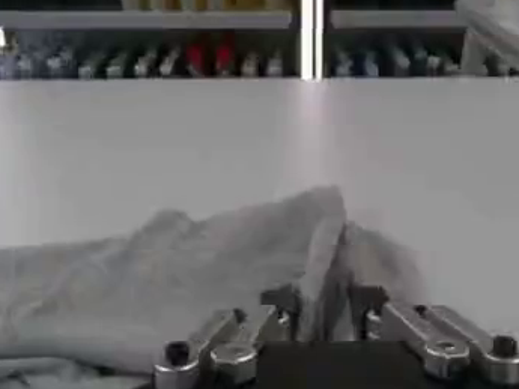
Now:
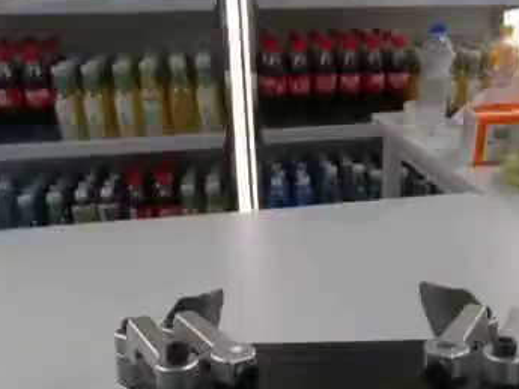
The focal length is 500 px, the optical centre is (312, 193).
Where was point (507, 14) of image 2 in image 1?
out of view
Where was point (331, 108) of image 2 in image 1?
out of view
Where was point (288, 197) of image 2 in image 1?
hidden
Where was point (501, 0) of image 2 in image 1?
out of view
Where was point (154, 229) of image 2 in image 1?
[208, 89]
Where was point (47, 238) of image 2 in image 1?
[96, 90]
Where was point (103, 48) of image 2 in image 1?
out of view
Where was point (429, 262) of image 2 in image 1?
out of view
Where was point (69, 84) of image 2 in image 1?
out of view
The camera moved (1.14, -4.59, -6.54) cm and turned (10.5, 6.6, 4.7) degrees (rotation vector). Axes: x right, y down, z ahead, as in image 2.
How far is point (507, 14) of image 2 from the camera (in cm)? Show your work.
In image 1: out of view, so can't triangulate
Depth ≈ 173.0 cm
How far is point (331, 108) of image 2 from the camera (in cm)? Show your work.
In image 1: out of view, so can't triangulate
Depth ≈ 142.4 cm
